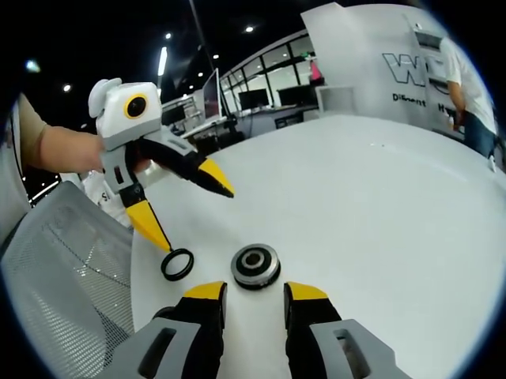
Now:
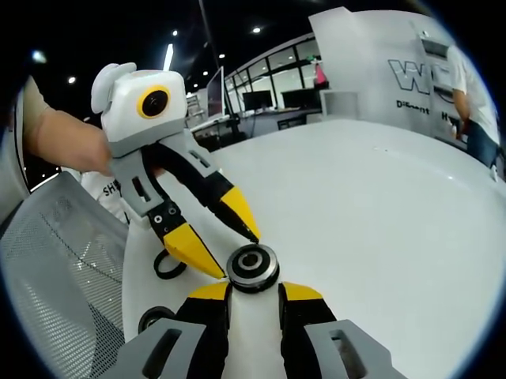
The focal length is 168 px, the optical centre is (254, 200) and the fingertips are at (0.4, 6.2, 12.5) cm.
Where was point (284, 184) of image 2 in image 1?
[282, 183]
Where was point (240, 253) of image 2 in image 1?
[243, 253]
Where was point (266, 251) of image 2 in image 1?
[268, 250]
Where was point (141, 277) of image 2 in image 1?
[148, 280]
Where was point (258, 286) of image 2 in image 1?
[260, 283]
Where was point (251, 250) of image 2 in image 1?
[254, 250]
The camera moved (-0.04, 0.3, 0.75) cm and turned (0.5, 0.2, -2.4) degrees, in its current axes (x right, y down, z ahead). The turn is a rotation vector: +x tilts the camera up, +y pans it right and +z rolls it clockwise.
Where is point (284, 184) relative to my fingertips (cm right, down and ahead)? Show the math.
Same point in image 1: (282, 183)
Lens distortion: small
With the camera's turn undone = (282, 183) rotated by (-0.5, -0.2, 2.4) degrees = (282, 186)
Parallax in x = 282 - 284 = -2 px, too small to triangulate
Estimated depth: about 27.1 cm
Right of the camera = (x - centre x) * depth / focal length = (284 - 254) * 27.1 / 168 = 4.8 cm
Down from the camera = (y - centre y) * depth / focal length = (184 - 200) * 27.1 / 168 = -2.6 cm
From the fingertips = (right, down, depth) - fingertips = (4.8, -2.6, 27.1) - (0.4, 6.2, 12.5) = (4.4, -8.8, 14.6) cm
Between the fingers? no
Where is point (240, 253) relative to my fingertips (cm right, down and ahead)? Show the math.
Same point in image 1: (243, 253)
Lens distortion: small
With the camera's turn undone = (243, 253) rotated by (-0.5, -0.2, 2.4) degrees = (240, 254)
Parallax in y = 254 - 253 = 1 px, too small to triangulate
Estimated depth: about 13.7 cm
Right of the camera: about -1.2 cm
Down from the camera: about 4.5 cm
From the fingertips = (right, down, depth) - fingertips = (-1.2, 4.5, 13.7) - (0.4, 6.2, 12.5) = (-1.6, -1.7, 1.2) cm
Between the fingers? maybe
